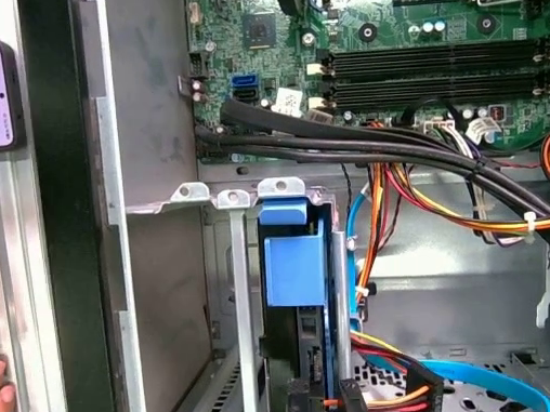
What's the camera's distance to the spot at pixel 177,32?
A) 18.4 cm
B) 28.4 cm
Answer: B
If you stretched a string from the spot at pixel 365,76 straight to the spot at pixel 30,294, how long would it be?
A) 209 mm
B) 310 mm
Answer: B
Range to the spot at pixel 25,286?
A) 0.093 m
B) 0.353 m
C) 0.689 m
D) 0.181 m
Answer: B
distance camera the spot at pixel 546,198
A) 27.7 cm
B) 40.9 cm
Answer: A
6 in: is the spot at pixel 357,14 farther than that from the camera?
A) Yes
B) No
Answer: A
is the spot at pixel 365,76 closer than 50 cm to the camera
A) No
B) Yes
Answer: B
